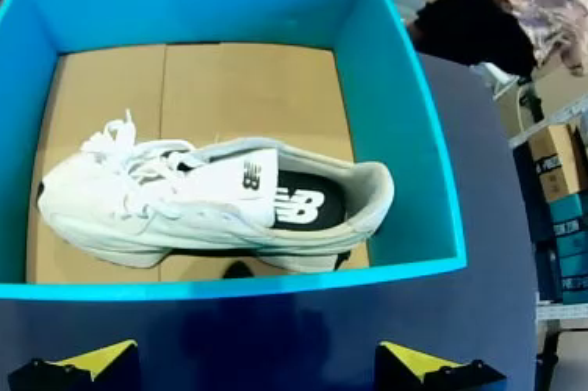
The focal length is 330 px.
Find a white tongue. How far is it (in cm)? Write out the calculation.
Position in the image: (243, 180)
Endpoints: (181, 180), (275, 188)
Size in pixels = √((275 − 181)² + (188 − 180)²) = 94 px
Real size ≈ 6.3 cm
Depth = focal length × real size / size in pixels = 330 × 6.3 / 94 = 22.1 cm
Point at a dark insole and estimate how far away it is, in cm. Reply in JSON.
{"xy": [308, 199], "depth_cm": 28.3}
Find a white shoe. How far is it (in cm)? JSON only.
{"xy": [132, 202], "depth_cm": 21.2}
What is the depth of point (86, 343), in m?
0.27
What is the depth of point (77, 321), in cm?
27.4
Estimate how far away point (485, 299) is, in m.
0.35
